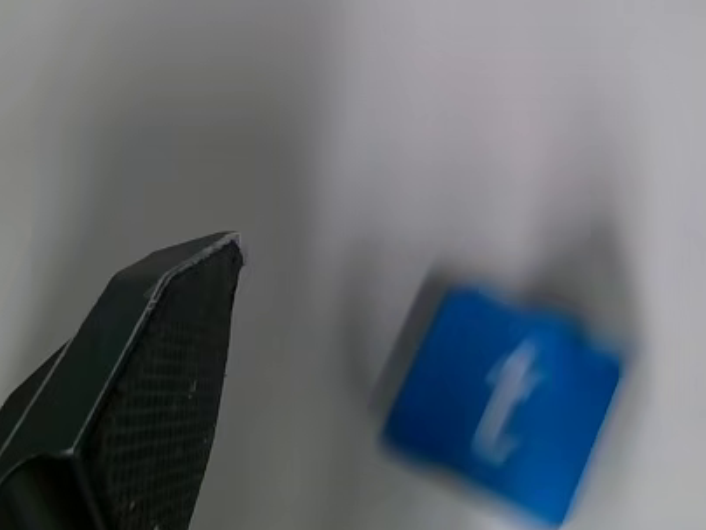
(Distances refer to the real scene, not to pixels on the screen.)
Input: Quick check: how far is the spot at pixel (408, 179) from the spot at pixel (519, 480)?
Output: They're about 64 millimeters apart.
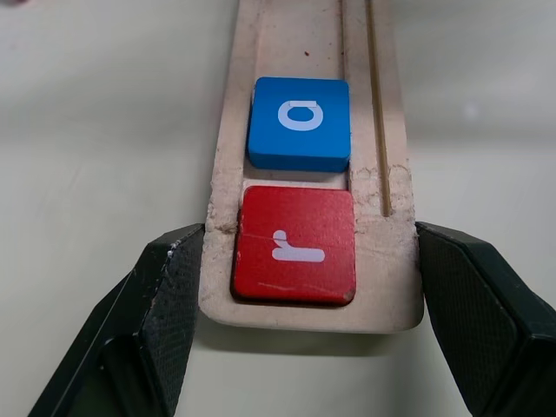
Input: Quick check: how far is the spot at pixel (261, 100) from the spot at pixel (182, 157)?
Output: They're about 37 millimeters apart.
